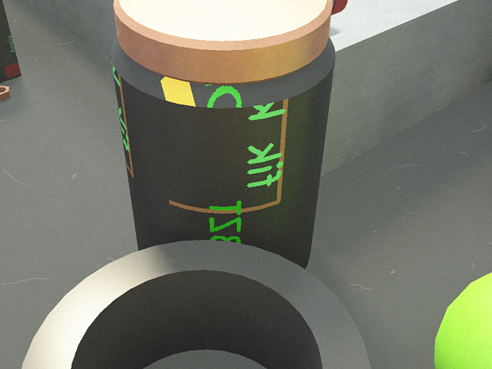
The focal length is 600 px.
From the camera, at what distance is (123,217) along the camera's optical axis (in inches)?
11.83

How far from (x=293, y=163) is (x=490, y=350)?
3.39 inches

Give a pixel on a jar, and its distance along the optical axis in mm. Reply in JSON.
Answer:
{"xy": [224, 118], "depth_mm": 188}

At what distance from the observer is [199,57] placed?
0.178 meters

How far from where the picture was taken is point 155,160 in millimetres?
208

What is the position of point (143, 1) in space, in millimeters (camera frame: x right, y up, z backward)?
(-33, 60, -197)

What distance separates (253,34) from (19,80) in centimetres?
26.6

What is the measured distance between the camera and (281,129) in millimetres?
197

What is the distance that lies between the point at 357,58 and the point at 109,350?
0.177m

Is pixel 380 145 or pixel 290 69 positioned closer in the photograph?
pixel 290 69

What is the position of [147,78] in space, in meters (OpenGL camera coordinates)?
(-0.031, 0.034, -0.192)

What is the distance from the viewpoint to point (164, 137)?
0.652 feet

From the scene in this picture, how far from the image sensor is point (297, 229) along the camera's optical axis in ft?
0.782

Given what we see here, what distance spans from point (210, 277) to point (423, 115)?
0.212 m

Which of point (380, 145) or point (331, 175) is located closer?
point (331, 175)

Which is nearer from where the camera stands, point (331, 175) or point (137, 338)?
point (137, 338)

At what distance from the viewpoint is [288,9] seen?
194 mm

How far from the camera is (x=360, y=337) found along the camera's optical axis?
19.1 cm
